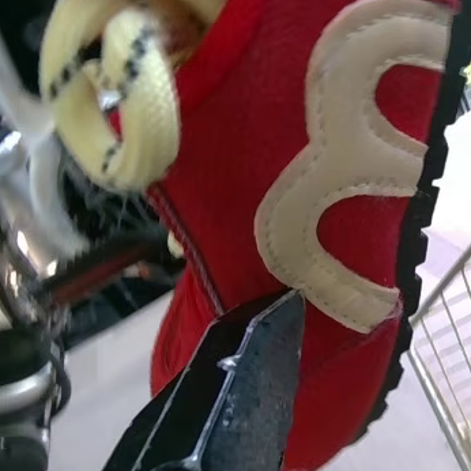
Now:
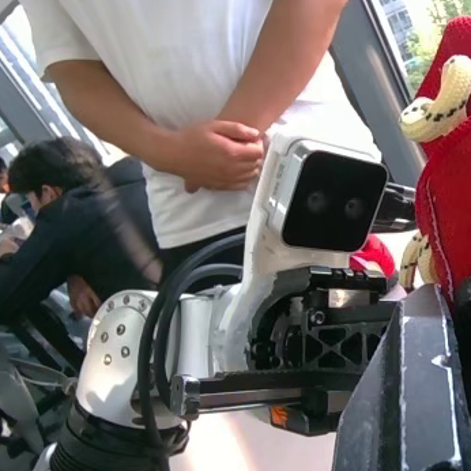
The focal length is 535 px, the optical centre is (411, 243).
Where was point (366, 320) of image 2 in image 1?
hidden
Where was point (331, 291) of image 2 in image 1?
hidden
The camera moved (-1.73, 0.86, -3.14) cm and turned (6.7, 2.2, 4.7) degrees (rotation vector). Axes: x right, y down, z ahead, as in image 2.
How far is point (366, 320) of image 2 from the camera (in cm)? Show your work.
Same point in image 1: hidden, so can't triangulate
Depth ≈ 19.5 cm
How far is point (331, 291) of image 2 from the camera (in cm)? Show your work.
Same point in image 1: hidden, so can't triangulate
Depth ≈ 20.0 cm
